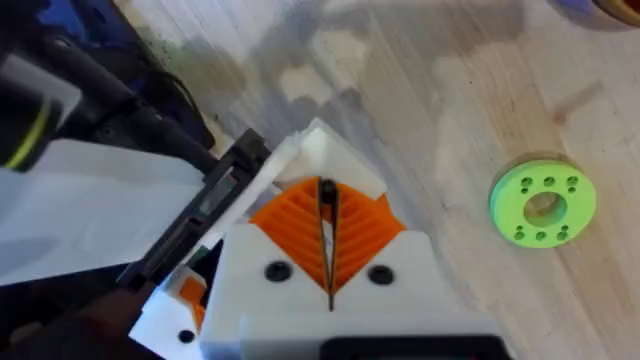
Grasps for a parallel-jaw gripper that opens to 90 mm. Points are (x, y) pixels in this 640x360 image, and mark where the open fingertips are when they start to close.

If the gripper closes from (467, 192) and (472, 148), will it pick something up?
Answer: No

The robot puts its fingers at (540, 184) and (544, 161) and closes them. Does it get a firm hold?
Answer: No

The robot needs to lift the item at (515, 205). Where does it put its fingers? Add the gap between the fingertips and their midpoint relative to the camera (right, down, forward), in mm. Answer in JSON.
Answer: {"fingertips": [[488, 232], [534, 201]], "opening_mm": 52, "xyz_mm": [186, 43, 365]}

